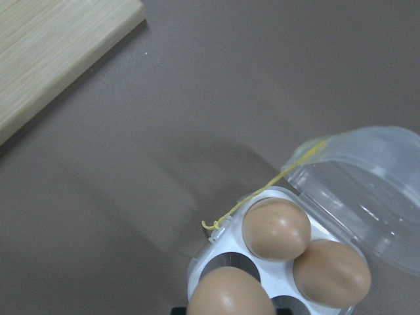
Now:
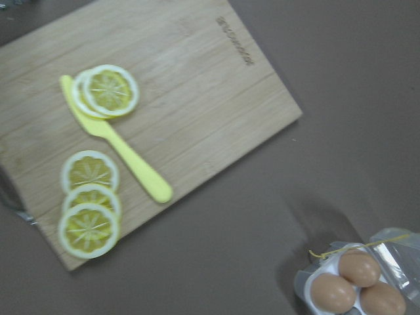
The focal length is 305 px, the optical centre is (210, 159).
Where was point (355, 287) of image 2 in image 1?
[280, 264]
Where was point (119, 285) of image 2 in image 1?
out of view
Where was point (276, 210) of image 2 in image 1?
[135, 170]
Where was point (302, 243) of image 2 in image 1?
[190, 213]
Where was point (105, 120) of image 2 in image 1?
out of view
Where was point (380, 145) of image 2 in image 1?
[290, 36]
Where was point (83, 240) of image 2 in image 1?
out of view
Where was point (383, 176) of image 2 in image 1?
[305, 81]
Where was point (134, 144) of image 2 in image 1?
out of view
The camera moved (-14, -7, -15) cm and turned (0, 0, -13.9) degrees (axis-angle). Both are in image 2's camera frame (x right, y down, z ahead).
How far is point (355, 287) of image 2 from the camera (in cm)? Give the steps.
Same point in image 1: (280, 264)
Lens distortion: small
Corrected for the turn = (280, 264) rotated by (0, 0, 13.9) degrees = (253, 278)
Parallax in x = 253 - 355 = -102 px
Pixels from centre = 253 - 210 = 43 px
Depth = (focal length * move right - pixels from centre * move ahead) / parallax = (305 * (-14) - 43 * (-15)) / (-102) = (-4270 - (-645)) / (-102) = -3625 / (-102) = 35.5 cm
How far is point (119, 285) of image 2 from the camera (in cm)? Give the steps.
Same point in image 1: out of view, so can't triangulate
Depth ~ 33.6 cm
